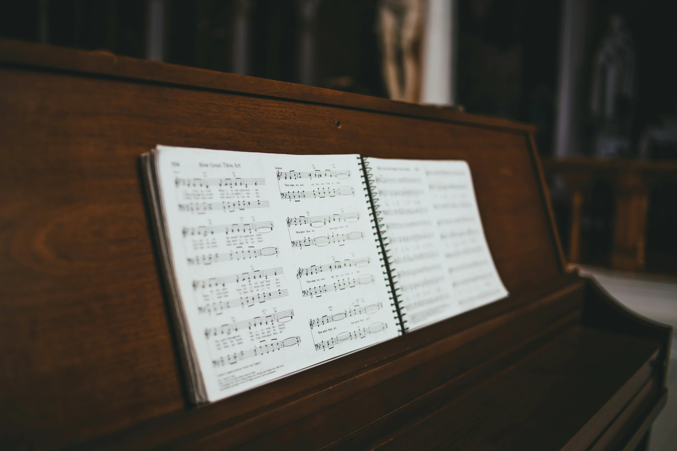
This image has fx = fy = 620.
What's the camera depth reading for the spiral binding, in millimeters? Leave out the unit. 825
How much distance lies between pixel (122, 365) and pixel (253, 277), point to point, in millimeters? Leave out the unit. 159
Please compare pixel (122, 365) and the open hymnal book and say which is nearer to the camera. pixel (122, 365)
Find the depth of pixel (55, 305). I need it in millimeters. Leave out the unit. 577
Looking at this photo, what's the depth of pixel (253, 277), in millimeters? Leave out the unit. 671
